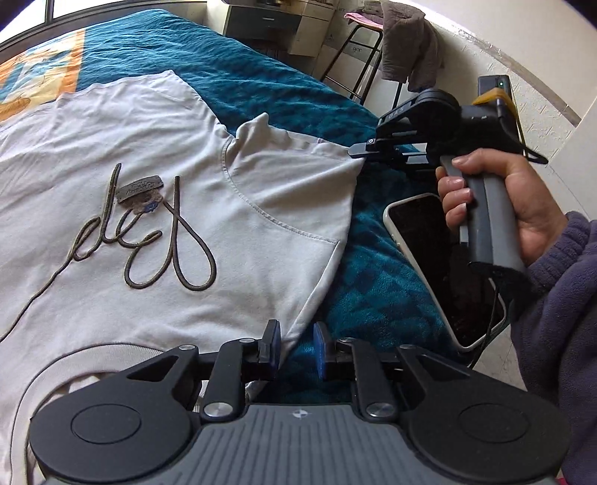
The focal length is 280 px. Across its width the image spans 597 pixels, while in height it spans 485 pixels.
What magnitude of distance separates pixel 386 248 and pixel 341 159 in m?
0.124

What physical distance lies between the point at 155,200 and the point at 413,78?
1.560 meters

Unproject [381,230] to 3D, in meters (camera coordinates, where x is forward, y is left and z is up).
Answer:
(0.258, -0.076, 0.031)

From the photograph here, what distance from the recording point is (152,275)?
17.9cm

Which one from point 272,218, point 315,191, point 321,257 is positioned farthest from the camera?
point 315,191

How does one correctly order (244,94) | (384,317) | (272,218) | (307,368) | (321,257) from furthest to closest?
(244,94), (272,218), (321,257), (384,317), (307,368)

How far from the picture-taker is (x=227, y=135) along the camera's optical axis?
0.923 ft

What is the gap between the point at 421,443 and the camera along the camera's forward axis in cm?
4.5

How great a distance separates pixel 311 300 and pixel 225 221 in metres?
0.099

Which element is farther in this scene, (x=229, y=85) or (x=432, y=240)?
(x=229, y=85)

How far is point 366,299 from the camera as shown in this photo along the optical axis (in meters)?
0.191

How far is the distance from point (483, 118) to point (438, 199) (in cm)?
12.5

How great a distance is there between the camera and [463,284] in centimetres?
24.2

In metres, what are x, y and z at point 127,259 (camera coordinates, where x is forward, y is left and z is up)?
(0.182, 0.134, 0.002)

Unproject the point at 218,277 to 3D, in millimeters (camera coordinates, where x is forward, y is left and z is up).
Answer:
(185, 58, -11)

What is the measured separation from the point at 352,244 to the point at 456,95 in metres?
1.709

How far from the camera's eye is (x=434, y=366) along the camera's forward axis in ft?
0.263

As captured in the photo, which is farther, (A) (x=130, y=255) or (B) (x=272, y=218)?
(B) (x=272, y=218)

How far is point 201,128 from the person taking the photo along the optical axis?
0.299 m

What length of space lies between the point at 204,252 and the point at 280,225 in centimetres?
6.7

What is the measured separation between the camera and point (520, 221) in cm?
16.5

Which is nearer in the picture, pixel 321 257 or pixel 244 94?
pixel 321 257

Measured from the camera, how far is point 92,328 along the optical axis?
139mm
